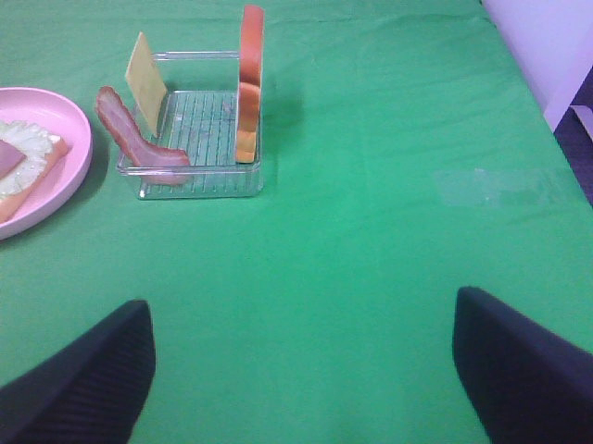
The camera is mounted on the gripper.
Operator: How far apart sideways are the gripper tips and the tray seen at 199,180, and in what direction? Report lengths in m. A rough figure will do.
Robot: In the left-right direction, the tray seen at 199,180 is displaced from the claw by 0.09 meters left.
